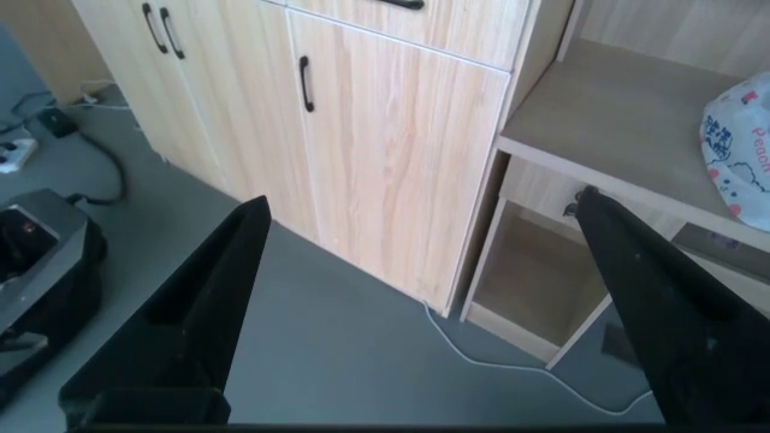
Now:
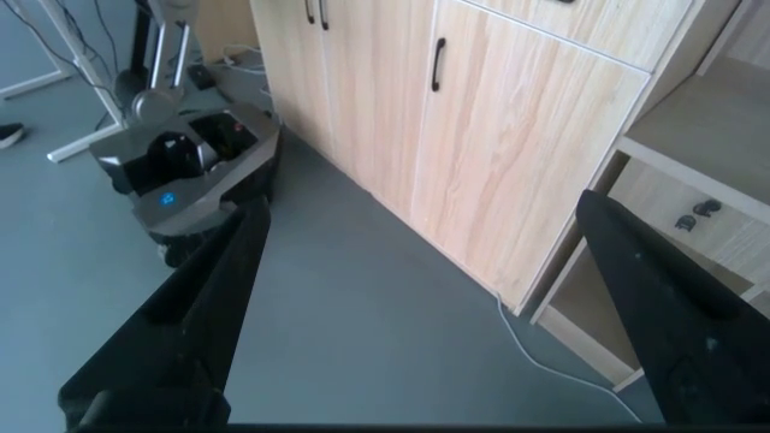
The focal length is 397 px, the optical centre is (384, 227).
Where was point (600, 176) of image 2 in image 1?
[489, 176]
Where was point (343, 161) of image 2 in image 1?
[239, 193]
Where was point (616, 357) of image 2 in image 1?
[542, 339]
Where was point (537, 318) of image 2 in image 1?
[465, 315]
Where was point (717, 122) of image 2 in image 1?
[582, 106]
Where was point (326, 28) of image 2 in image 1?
[182, 56]
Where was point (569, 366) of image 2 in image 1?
[503, 355]
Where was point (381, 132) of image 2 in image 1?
[269, 159]
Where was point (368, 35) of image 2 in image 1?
[228, 60]
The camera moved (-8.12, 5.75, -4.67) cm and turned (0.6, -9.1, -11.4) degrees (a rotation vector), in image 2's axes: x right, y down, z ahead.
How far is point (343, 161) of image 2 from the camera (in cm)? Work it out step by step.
Match in image 1: (239, 193)
Lens distortion: small
With the camera's turn undone = (239, 193) rotated by (-0.6, 9.1, 11.4) degrees = (315, 178)
Shift in x = 315 − 343 = -28 px
Pixels from centre = 315 − 384 = -69 px
Depth = (focal length × move right − pixels from centre × move ahead) ÷ shift = (397 × (-8.12) − (-69) × (-4.67)) ÷ (-28) = (-3223.64 − 322.23) ÷ (-28) = -3545.87 ÷ (-28) = 126.6 cm
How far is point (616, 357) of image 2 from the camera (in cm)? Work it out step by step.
Match in image 1: (542, 339)
Lens distortion: small
With the camera's turn undone = (542, 339) rotated by (-0.6, 9.1, 11.4) degrees = (592, 390)
Shift in y = 390 − 357 = 33 px
Pixels from centre = 390 − 227 = 163 px
Depth = (focal length × move down − pixels from centre × move ahead) ÷ shift = (397 × 5.75 − 163 × (-4.67)) ÷ 33 = (2282.75 − (-761.21)) ÷ 33 = 3043.96 ÷ 33 = 92.2 cm
